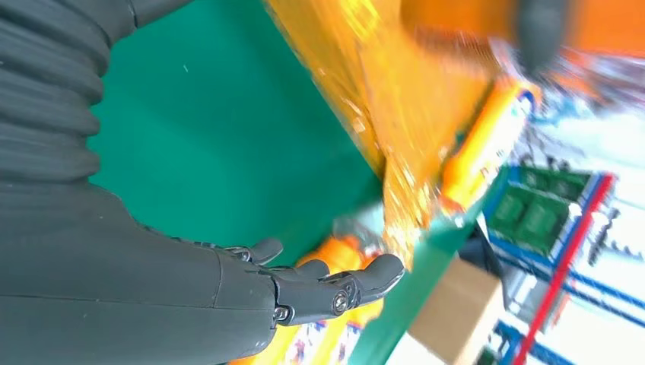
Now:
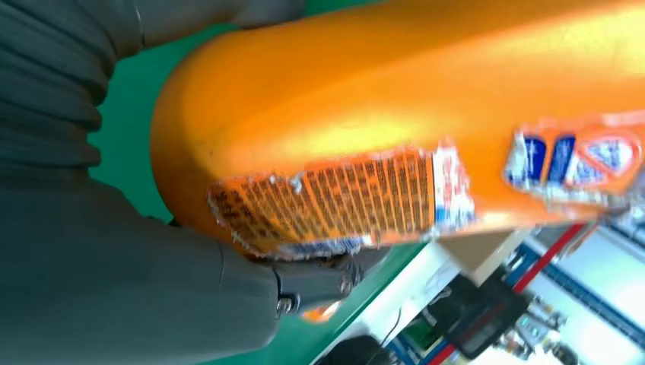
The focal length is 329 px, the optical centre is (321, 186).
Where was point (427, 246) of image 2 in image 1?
[401, 342]
